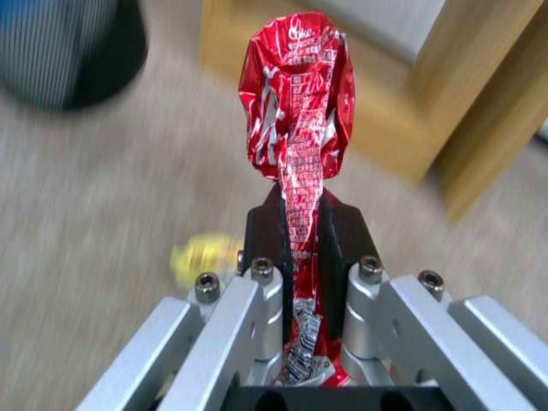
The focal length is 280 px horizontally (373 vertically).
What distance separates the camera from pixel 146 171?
18.97 inches

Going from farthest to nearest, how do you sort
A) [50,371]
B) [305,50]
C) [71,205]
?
[71,205]
[50,371]
[305,50]

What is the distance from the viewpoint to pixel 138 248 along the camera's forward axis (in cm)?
41.1

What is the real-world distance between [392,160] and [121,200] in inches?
23.60

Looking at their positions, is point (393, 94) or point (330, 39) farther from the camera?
point (393, 94)

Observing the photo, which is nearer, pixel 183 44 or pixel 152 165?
pixel 152 165

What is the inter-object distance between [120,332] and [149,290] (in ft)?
0.171

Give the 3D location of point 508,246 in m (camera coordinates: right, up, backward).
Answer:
(0.589, -0.076, -0.689)

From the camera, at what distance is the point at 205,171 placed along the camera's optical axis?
51.6cm

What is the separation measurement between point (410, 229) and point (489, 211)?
320mm

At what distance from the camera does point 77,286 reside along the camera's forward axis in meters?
0.360

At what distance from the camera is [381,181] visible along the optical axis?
0.663m

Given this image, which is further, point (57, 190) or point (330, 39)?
point (57, 190)

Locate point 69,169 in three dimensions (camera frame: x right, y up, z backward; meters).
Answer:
(-0.333, 0.045, -0.447)

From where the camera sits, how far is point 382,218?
0.595 metres

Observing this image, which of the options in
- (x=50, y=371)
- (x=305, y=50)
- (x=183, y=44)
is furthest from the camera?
(x=183, y=44)

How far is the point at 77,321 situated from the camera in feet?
1.114

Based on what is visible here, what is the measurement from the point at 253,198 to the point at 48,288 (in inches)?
12.28

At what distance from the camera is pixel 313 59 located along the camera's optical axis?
11.9 cm

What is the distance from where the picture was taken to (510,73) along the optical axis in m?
0.584

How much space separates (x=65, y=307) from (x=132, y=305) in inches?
2.98

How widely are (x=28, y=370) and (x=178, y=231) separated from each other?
210mm

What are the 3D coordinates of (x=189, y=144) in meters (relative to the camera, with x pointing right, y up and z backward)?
(-0.165, 0.089, -0.538)
